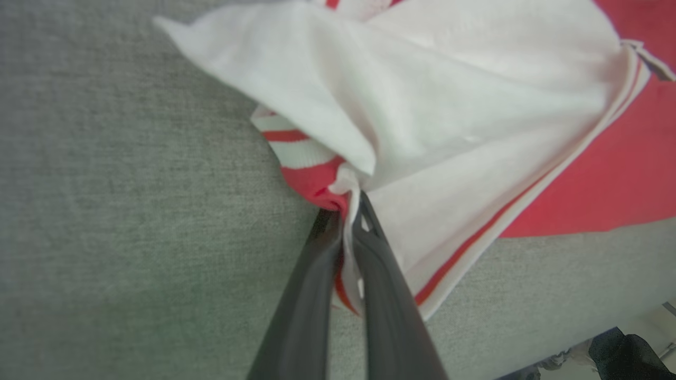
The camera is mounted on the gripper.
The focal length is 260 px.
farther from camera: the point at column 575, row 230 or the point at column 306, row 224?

point at column 575, row 230

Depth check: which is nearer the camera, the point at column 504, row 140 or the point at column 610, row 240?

point at column 504, row 140

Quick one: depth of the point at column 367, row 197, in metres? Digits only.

0.088

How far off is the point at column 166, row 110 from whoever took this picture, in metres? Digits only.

0.069

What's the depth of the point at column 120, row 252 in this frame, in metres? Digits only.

0.073

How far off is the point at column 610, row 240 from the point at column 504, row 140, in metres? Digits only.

0.122

